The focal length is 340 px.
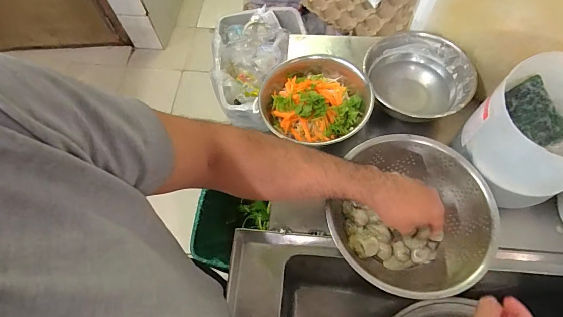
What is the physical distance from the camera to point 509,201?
0.484m

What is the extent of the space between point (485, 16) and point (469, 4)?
0.098 ft

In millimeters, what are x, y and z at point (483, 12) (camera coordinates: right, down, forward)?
(294, -213, 495)

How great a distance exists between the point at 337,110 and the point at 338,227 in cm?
17.7

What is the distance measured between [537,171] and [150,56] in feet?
5.666

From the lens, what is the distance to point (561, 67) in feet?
1.388

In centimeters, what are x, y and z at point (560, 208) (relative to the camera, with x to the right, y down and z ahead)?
(38.3, 6.9, 46.5)

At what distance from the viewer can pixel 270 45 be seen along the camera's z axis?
1.003 metres

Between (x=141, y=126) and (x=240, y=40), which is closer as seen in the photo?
(x=141, y=126)

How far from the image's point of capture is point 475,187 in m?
0.457

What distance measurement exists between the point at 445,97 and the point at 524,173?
0.181 metres

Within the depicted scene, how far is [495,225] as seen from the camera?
420 millimetres

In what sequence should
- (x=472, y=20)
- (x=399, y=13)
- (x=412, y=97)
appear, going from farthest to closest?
(x=399, y=13)
(x=412, y=97)
(x=472, y=20)

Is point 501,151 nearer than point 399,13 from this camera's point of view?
Yes

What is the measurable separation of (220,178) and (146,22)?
1.483 metres

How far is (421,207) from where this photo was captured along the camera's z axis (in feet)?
1.335

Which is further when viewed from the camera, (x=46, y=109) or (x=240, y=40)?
(x=240, y=40)

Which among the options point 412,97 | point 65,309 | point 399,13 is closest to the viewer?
point 65,309

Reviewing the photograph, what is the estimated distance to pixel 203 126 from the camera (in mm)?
344

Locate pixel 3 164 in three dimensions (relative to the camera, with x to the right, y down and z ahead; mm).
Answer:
(-138, 3, 169)

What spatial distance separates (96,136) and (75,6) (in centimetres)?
160.6

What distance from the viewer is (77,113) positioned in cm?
21.7

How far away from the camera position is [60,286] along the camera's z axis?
0.174m
